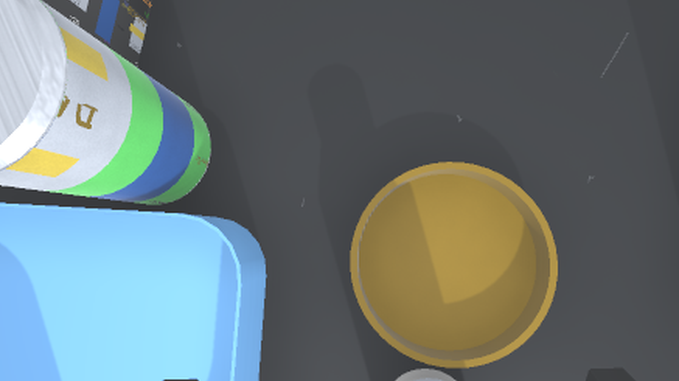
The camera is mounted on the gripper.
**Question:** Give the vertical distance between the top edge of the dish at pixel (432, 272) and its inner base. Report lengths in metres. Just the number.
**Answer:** 0.017

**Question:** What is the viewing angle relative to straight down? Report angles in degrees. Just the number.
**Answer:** 8

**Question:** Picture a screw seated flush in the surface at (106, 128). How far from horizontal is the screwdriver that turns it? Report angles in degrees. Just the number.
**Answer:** 0

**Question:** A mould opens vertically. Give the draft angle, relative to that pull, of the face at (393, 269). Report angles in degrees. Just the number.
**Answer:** 90

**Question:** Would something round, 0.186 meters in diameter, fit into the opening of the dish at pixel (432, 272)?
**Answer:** No

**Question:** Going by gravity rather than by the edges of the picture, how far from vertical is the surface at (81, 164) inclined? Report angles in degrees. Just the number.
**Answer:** 0

